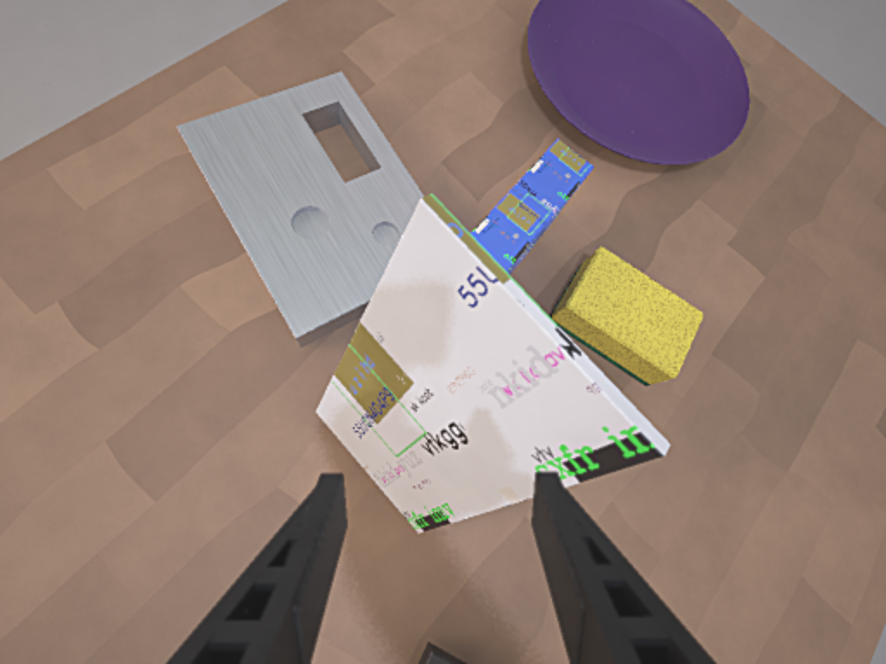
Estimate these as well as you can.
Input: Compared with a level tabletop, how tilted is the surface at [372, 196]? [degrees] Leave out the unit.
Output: 0
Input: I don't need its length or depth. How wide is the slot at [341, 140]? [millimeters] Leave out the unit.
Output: 32
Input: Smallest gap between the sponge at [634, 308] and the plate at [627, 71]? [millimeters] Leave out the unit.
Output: 106
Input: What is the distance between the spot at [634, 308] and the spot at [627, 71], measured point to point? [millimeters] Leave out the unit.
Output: 279
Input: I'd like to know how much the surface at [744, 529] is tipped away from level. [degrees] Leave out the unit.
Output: 0
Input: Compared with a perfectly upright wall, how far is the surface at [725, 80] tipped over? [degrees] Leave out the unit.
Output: 60
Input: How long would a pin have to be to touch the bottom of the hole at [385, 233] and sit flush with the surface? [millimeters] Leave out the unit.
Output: 5
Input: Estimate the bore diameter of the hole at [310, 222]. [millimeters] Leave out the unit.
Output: 27
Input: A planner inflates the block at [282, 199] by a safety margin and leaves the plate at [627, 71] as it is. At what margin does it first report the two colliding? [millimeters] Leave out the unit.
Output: 154
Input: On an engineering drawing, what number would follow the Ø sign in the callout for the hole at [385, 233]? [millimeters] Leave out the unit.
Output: 20
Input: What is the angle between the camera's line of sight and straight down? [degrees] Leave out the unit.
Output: 19
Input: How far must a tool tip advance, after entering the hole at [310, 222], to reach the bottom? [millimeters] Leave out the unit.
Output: 6
